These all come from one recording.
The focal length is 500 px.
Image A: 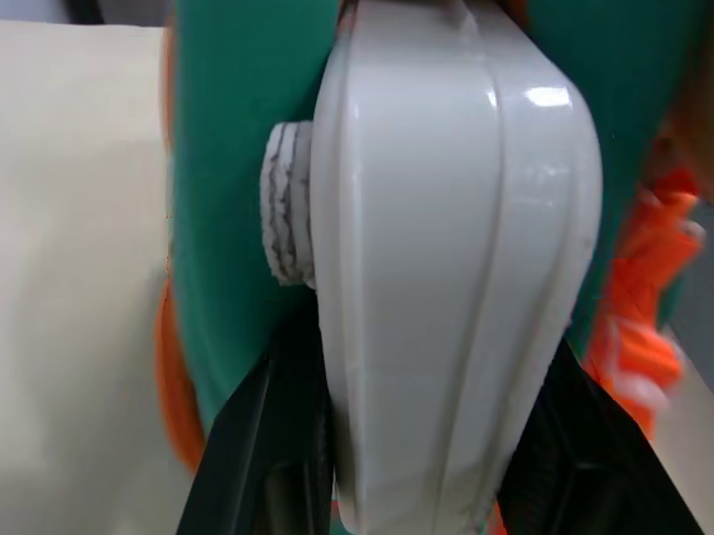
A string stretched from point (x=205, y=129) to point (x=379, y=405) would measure 4.5 centimeters.
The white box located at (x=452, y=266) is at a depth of 5.5 centimeters.
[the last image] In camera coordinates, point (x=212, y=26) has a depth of 6.6 centimeters.
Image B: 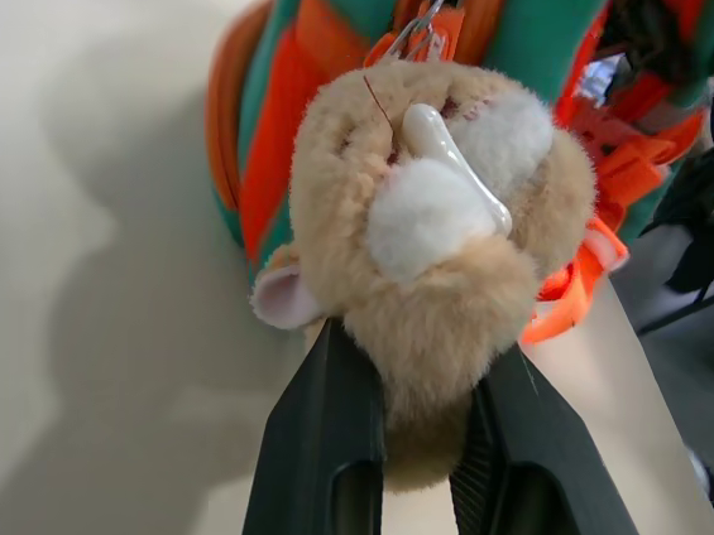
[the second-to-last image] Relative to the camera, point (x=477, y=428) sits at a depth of 6.3 centimeters.
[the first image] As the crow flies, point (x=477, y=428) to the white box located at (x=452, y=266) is 2.3 centimeters.
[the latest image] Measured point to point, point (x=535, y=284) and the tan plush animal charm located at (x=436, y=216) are 1.7 centimeters apart.
